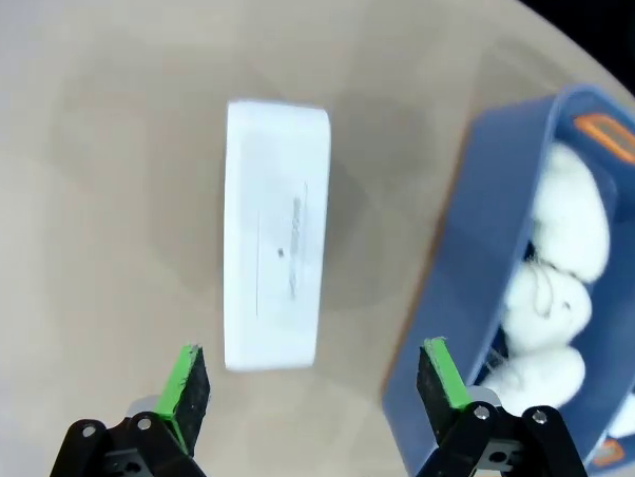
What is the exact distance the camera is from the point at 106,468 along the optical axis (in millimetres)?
83

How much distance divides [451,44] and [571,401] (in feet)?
1.078

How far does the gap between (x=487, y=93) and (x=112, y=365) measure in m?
0.342

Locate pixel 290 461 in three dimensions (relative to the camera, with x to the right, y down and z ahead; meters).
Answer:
(-0.023, 0.191, 0.289)

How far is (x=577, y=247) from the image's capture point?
8.78 inches

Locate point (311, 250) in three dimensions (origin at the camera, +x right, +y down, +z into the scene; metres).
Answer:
(-0.003, 0.006, 0.178)

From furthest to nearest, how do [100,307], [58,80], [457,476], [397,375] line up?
[397,375] > [100,307] > [58,80] > [457,476]

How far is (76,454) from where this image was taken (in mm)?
75

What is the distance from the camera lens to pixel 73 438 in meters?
0.080

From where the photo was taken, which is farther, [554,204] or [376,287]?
[376,287]

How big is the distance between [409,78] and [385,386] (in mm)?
230

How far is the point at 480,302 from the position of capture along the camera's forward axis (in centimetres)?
19.2

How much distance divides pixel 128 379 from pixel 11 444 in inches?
7.13

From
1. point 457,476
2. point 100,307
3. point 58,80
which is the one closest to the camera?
point 457,476

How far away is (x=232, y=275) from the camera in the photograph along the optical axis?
0.570 feet

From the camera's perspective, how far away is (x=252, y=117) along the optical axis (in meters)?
0.162

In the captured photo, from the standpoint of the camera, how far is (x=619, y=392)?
235 millimetres

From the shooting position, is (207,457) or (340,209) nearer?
(340,209)

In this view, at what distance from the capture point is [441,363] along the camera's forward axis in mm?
121

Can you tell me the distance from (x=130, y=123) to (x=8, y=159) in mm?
98

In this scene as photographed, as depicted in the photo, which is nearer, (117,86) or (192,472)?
(192,472)

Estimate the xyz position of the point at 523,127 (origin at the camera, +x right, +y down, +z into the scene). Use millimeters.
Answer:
(113, -62, 184)

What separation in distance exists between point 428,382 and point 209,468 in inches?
9.81
